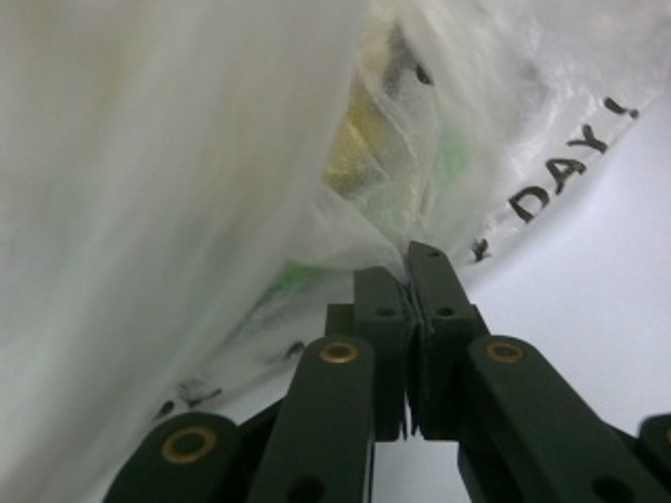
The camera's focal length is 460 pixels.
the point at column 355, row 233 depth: 121mm
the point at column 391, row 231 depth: 128mm
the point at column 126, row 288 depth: 109mm
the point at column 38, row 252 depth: 110mm
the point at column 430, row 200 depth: 139mm
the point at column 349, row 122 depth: 146mm
